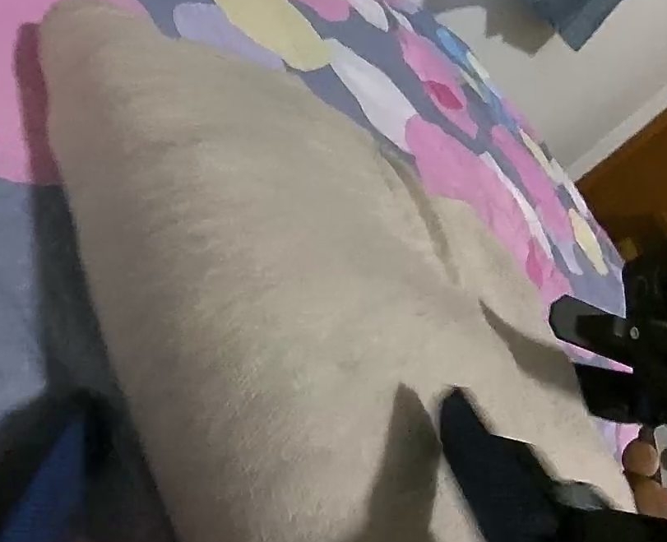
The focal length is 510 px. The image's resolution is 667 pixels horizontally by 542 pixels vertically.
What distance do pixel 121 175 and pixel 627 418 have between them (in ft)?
0.989

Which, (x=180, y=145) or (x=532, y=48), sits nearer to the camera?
(x=180, y=145)

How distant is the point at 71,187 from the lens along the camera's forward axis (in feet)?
0.388

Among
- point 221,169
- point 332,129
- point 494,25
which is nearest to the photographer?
point 221,169

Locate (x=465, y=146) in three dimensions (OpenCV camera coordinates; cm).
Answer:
(12.5, -11.4, 45.0)

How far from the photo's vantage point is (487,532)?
8.8 centimetres

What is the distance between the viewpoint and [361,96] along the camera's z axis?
0.340 m

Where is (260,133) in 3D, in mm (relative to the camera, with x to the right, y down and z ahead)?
(-21, -40, 143)

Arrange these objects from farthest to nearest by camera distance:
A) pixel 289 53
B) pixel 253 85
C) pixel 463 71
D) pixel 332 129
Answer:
pixel 463 71 → pixel 289 53 → pixel 332 129 → pixel 253 85

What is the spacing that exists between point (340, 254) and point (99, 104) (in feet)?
0.247

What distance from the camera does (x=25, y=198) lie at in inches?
4.74

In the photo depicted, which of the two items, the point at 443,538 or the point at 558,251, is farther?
the point at 558,251

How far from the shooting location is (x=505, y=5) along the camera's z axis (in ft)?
3.185

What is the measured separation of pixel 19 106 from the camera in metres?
0.133

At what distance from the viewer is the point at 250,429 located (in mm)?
89

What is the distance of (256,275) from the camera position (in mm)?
104

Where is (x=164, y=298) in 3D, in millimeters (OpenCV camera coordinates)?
(-34, 6, 98)

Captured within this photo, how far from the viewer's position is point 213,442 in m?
0.088

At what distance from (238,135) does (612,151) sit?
93.63 inches

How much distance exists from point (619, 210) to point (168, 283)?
2285 mm

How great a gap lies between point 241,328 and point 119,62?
0.087 meters

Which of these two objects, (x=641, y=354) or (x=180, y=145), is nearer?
(x=180, y=145)

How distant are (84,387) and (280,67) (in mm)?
233
